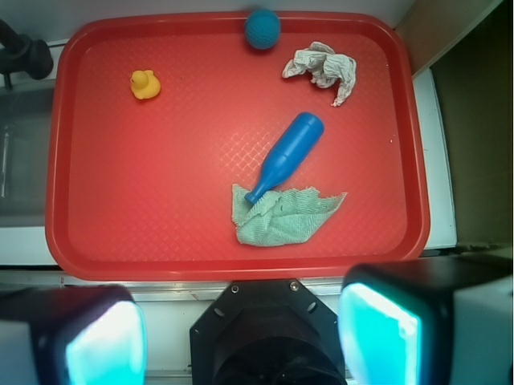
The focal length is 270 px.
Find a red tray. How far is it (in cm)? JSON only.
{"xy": [161, 224], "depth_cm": 28.2}
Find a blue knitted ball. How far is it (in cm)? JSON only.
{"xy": [263, 27], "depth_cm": 27.3}
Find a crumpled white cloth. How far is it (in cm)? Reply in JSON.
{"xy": [324, 68], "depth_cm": 26.6}
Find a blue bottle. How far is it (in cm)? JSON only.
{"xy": [285, 156], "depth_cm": 26.0}
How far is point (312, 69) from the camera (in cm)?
28.4
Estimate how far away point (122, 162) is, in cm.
28.8
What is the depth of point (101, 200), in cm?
28.4
